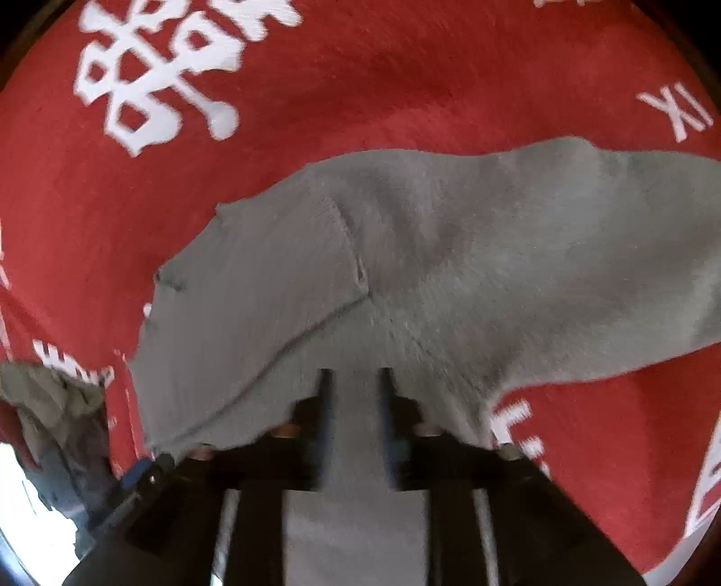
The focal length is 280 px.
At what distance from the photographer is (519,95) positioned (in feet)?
0.451

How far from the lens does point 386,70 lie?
148 millimetres

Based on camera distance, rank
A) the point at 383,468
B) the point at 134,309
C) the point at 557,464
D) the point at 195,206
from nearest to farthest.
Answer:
the point at 557,464, the point at 383,468, the point at 195,206, the point at 134,309

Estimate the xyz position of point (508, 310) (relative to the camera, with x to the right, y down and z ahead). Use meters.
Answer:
(0.082, 0.003, 0.132)

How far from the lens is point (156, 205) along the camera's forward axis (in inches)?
7.83

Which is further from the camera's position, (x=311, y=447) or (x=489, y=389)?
(x=489, y=389)

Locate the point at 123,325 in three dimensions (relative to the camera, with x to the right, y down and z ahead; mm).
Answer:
(-393, 33, 348)

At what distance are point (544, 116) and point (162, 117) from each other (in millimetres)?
274

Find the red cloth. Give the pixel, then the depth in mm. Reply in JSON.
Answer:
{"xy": [405, 81], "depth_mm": 158}

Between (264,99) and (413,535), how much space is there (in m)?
0.295

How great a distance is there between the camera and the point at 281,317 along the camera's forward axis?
0.189 meters

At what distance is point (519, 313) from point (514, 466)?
0.294 ft

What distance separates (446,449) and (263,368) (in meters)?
0.144

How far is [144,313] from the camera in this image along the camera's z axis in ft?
1.121

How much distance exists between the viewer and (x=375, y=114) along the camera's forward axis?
0.180m

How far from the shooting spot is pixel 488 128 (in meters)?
0.149

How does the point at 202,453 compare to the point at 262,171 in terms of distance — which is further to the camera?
the point at 262,171

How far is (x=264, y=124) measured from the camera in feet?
0.563

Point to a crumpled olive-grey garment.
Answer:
(49, 392)
